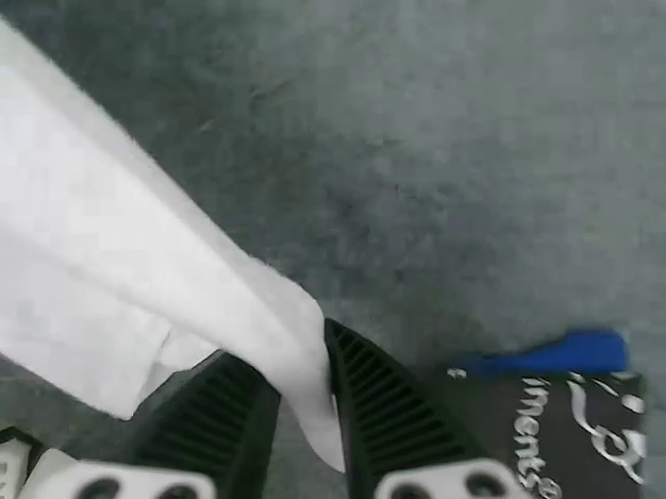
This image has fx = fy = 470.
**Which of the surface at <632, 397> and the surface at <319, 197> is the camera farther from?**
the surface at <632, 397>

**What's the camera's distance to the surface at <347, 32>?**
roughly 27.3 cm

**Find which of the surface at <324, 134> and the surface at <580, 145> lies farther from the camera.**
the surface at <580, 145>

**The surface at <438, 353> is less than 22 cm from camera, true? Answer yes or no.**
no

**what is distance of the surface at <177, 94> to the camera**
roughly 24.7 cm

